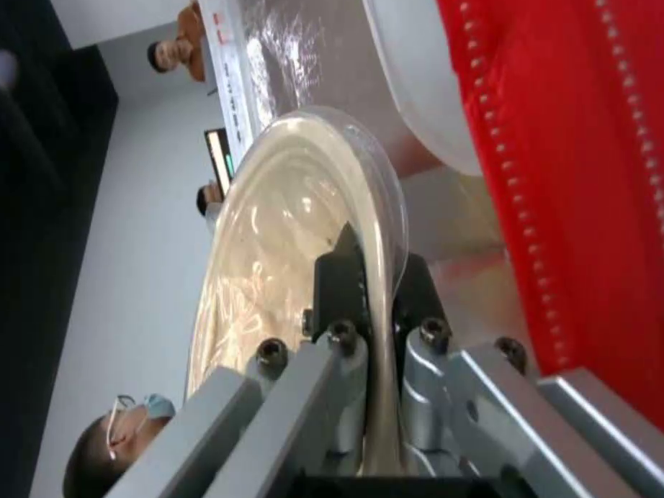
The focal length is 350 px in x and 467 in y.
In camera coordinates, the spot at pixel 127,117 has a depth of 474.0 cm.
The distance of the spot at pixel 88,141 from the spot at pixel 550,451 is about 546.0 cm.
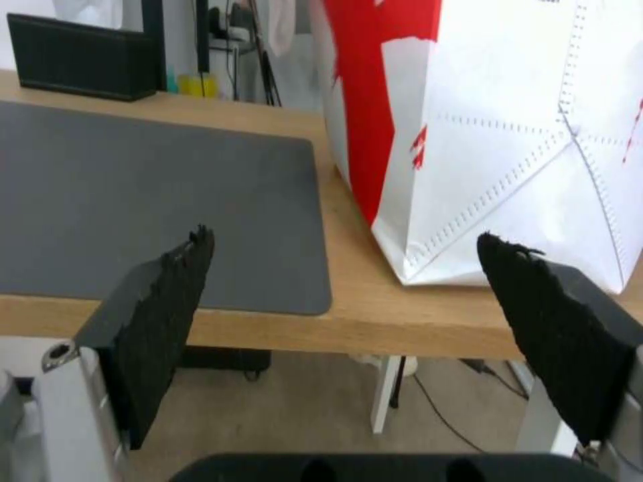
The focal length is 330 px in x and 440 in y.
In camera coordinates, the spot at pixel 551,312 has a depth of 9.2 cm.
The distance of the spot at pixel 551,312 from the spot at pixel 399,250 is about 15.6 cm.
